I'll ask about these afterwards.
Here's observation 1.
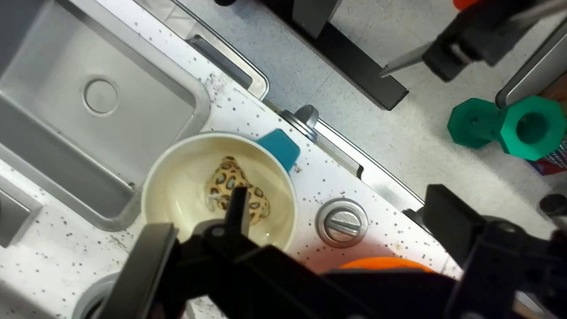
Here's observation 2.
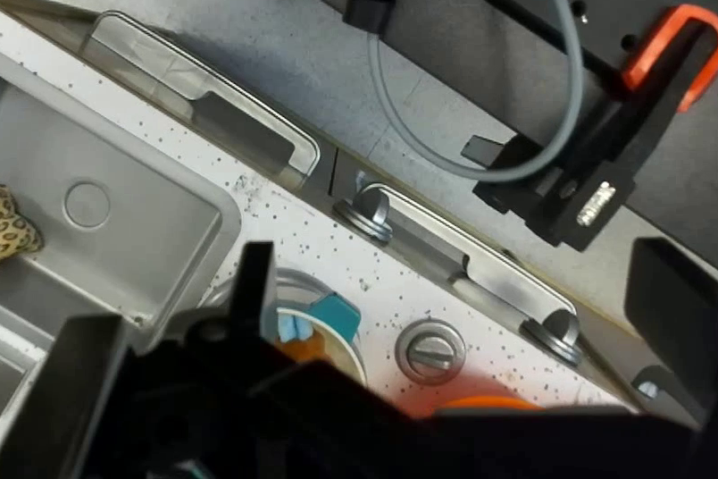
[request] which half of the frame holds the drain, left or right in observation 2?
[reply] left
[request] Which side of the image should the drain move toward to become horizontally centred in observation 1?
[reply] right
